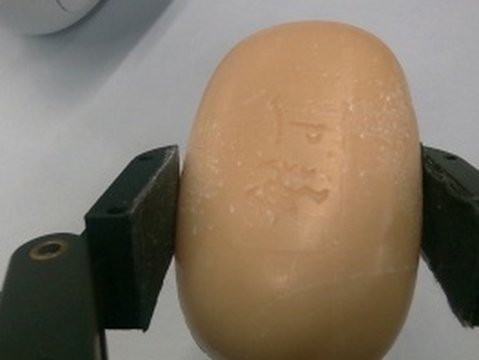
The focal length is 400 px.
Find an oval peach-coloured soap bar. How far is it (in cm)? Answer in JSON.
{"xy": [298, 208], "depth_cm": 8.1}
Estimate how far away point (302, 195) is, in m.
0.081
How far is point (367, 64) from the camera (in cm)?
9.5
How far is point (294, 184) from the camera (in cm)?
8.2
